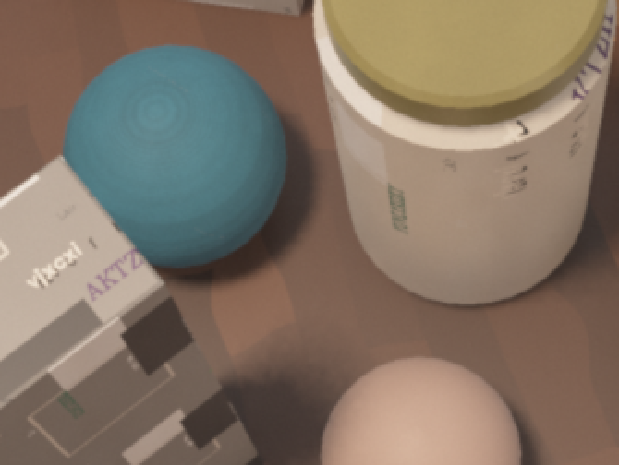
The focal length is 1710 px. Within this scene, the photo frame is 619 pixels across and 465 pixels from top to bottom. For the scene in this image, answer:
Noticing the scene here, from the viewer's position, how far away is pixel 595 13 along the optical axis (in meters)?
0.40

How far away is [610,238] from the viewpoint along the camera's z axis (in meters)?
0.53

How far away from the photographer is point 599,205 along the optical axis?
21.06 inches

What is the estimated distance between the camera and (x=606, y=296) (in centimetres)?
52.4

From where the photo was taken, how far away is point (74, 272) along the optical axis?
34.4 centimetres

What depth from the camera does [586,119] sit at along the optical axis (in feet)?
1.40

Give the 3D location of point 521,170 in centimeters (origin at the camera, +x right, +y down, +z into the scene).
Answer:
(5.3, -1.6, 42.6)

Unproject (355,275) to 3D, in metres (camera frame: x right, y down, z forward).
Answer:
(0.014, 0.014, 0.534)

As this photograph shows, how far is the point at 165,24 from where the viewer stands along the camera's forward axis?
0.57 m

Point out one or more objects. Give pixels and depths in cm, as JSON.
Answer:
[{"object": "jar", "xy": [466, 69], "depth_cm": 39.3}, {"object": "box", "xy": [12, 429], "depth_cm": 34.8}, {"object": "ball", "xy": [420, 458], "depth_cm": 45.5}]

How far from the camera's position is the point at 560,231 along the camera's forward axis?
1.618ft
